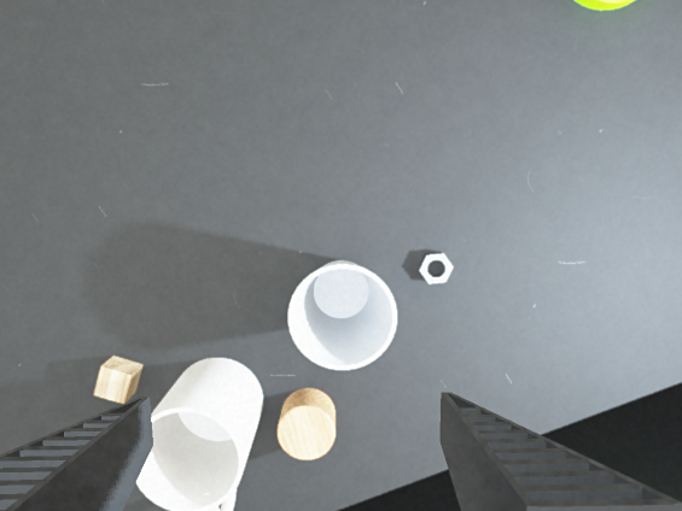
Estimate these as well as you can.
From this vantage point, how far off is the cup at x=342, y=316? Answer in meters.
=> approximately 0.466 meters
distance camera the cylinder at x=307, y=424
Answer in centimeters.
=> approximately 44.3 centimeters
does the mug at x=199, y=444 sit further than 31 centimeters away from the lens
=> yes
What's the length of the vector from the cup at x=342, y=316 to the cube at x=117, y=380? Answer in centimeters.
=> approximately 20.7 centimeters
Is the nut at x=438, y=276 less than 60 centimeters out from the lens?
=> yes
